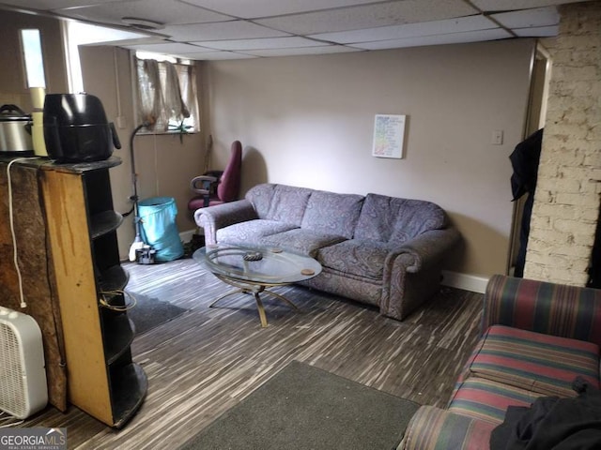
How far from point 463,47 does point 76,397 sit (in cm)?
376

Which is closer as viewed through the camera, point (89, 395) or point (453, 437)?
point (453, 437)

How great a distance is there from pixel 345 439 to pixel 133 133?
3.66 metres

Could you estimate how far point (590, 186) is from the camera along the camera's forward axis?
97.0 inches

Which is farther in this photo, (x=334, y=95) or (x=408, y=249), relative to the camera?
(x=334, y=95)

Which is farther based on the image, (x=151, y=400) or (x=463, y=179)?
(x=463, y=179)

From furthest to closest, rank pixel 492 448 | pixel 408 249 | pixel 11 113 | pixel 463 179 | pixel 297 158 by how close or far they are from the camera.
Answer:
1. pixel 297 158
2. pixel 463 179
3. pixel 408 249
4. pixel 11 113
5. pixel 492 448

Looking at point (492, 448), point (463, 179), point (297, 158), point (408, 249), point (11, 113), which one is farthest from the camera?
point (297, 158)

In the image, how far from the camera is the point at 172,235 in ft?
15.4

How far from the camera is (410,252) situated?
326cm

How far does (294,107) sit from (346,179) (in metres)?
0.99

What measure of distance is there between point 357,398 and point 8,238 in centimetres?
201

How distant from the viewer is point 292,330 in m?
3.25

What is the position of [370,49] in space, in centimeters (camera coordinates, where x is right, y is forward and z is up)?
(64, 402, 161)

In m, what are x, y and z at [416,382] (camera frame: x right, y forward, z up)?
(0.70, 2.64, -0.95)

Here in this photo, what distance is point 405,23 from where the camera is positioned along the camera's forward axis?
2.85 meters

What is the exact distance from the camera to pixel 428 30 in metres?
3.07

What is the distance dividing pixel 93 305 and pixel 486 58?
3.43m

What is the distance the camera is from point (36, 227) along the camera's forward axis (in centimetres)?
210

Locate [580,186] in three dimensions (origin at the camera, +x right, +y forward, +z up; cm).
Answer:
(160, 249, 22)

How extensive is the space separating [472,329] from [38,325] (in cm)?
285

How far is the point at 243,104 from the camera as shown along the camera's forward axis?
5.09 metres

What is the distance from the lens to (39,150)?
210 centimetres
